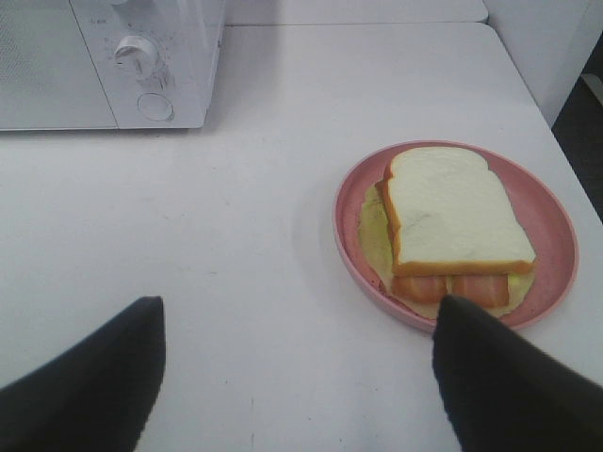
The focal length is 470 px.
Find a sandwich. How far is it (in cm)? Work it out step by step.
Position in the image: (440, 233)
Opposite edges: (374, 271), (511, 205)
Apparent size = sqrt((511 - 374)**2 + (271 - 205)**2) = 152 px
True size ~ 12.7 cm
Distance = focal length * true size / apparent size = 470 * 12.7 / 152 = 39.3 cm
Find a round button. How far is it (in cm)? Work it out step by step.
Position in the image: (155, 107)
Opposite edges: (138, 107), (172, 107)
Apparent size = 172 - 138 = 34 px
True size ~ 3.6 cm
Distance = focal length * true size / apparent size = 470 * 3.6 / 34 = 49.8 cm
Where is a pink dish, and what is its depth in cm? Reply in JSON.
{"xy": [541, 214], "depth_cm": 43.3}
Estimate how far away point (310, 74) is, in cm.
61.3
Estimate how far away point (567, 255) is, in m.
0.40
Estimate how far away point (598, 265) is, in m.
0.43
